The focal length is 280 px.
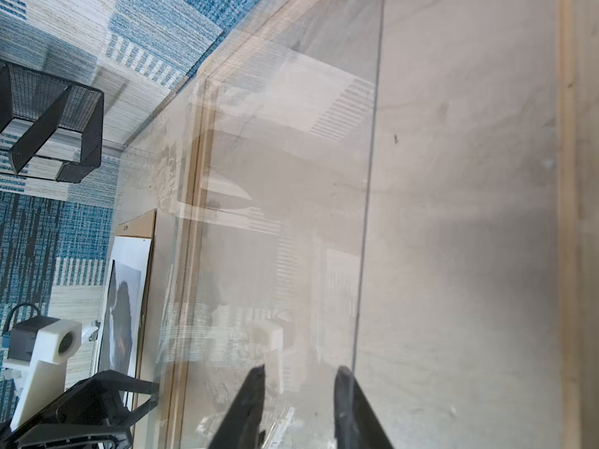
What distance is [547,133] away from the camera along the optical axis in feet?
0.342

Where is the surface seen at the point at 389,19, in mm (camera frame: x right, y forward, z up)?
(52, 163, 110)

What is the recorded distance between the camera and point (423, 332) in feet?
0.421

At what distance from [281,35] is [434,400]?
0.266 meters

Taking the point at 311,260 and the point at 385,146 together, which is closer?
the point at 385,146

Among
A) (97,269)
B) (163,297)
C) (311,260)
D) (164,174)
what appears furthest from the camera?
(97,269)

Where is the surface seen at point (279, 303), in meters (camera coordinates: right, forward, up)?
(-0.015, 0.205, -0.054)

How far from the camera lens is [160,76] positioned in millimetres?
479

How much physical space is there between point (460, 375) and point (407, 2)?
6.96 inches

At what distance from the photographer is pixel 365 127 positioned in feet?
0.546

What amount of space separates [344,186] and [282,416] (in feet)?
0.484

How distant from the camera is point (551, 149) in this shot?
103mm

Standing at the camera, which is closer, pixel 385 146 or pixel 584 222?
pixel 584 222

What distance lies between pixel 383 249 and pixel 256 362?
0.437ft

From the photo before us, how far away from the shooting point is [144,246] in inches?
18.27

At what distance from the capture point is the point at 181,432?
0.294m

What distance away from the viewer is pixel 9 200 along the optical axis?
2.274 ft

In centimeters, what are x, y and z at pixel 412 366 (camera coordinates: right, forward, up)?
(5.2, 12.9, -6.1)

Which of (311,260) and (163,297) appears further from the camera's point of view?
(163,297)

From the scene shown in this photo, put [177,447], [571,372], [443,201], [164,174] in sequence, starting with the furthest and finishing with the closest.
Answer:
[164,174] > [177,447] > [443,201] > [571,372]

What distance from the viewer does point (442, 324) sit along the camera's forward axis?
4.83 inches

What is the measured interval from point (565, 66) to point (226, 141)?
10.37 inches

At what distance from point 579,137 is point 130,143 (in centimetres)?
79.8
